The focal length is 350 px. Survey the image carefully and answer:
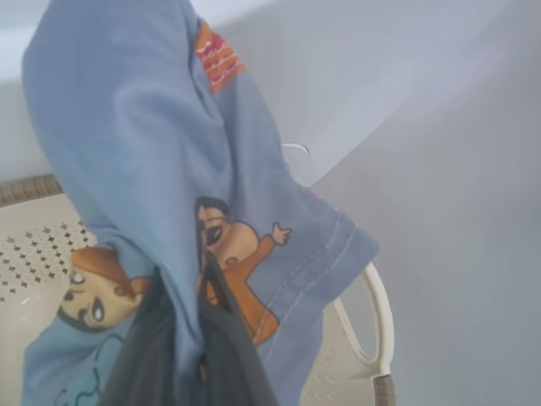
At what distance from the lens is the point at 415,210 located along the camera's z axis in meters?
0.477

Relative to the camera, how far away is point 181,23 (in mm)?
99

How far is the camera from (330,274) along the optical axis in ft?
0.381

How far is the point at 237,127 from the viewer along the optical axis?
10.9 centimetres

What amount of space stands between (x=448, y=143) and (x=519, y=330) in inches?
10.05

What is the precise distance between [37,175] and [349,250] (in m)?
0.203

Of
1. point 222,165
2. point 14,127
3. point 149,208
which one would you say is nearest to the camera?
point 149,208

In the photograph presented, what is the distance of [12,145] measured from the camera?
0.177m

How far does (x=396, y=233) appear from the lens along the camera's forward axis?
1.486ft

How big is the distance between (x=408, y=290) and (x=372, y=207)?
10.5 centimetres

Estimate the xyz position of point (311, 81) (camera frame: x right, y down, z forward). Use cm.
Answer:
(2.6, -7.7, 23.2)

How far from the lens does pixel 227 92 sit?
110 mm

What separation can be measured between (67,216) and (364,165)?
1.218 ft

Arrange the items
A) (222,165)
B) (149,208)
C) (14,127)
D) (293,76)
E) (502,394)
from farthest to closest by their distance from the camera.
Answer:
(502,394), (293,76), (14,127), (222,165), (149,208)

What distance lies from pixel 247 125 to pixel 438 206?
0.441 metres

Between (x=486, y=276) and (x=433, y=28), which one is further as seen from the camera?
(x=486, y=276)

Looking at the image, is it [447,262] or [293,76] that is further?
[447,262]

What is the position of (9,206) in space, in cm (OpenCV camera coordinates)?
(-16.9, 0.2, 19.7)

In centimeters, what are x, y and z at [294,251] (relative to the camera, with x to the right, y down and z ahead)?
(0.8, 1.6, 11.2)

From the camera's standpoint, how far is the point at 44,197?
8.29 inches

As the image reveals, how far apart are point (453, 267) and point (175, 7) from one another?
17.92 inches

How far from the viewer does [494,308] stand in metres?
0.451

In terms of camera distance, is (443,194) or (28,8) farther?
(443,194)
